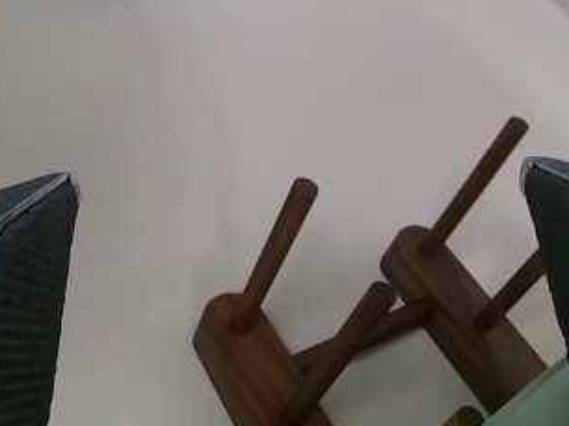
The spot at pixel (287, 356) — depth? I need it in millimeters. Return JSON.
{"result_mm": 268}
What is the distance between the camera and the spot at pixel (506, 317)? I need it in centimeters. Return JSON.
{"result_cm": 32.5}
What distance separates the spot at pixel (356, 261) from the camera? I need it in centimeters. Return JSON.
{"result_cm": 32.6}
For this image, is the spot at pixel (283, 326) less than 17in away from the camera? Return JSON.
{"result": true}
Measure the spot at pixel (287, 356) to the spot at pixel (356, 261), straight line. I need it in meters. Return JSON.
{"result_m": 0.072}
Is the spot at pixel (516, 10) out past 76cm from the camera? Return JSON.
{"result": false}
